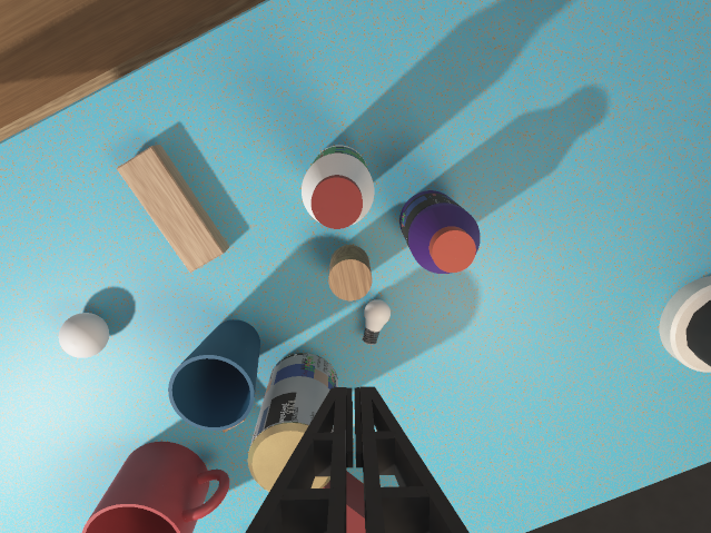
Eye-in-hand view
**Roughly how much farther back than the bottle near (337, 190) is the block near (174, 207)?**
12.8 cm

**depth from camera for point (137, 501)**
43.3 cm

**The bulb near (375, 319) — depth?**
45.3 cm

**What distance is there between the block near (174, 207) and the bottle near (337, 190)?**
18.9 cm

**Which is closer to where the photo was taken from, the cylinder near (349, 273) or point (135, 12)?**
the cylinder near (349, 273)

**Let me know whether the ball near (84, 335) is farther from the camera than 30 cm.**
yes

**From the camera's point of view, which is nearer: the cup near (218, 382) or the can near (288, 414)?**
the can

